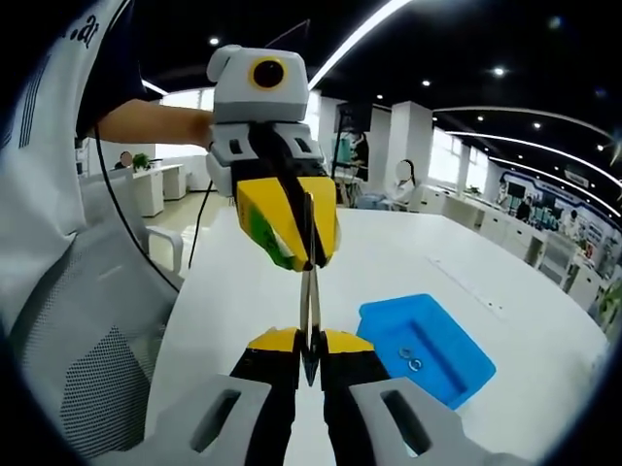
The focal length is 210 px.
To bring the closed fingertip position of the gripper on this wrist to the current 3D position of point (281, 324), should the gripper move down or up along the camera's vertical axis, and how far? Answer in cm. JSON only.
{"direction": "down", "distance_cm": 6.0}

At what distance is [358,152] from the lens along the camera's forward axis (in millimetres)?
2442

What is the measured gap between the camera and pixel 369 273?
1.364 feet

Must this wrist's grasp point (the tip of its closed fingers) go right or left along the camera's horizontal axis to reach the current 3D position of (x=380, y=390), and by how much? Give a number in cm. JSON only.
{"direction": "right", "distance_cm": 1.8}

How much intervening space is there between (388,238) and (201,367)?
587 millimetres

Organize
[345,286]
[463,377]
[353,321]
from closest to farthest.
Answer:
[463,377] < [353,321] < [345,286]

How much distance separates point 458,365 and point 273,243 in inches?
10.97

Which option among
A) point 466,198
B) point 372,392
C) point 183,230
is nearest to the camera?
point 372,392

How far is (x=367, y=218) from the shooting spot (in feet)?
2.591

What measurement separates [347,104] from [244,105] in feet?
6.881

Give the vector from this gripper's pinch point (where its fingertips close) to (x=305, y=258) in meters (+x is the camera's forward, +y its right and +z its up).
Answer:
(-0.045, -0.007, 0.053)

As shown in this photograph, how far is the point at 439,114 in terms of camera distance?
347.9 centimetres

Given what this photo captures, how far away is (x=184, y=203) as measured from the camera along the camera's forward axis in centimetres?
328.6

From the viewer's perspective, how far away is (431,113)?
11.156 ft

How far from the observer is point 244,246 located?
47.2cm

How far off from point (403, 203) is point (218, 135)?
2365 millimetres

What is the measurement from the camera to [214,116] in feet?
0.417

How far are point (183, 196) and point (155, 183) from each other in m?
1.251

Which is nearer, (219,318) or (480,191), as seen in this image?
(219,318)

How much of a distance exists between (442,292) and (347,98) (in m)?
4.773

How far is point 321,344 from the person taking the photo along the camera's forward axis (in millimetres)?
91

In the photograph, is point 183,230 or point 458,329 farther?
point 183,230

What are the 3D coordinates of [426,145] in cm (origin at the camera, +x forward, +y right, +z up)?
(370.0, 248.1, 202.8)

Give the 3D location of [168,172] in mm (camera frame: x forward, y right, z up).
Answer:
(3135, -2809, 1266)

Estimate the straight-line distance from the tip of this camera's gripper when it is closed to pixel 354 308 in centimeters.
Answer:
20.3

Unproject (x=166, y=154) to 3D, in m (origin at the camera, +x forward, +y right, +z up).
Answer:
(3.501, -3.304, 1.864)

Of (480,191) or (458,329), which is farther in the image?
(480,191)
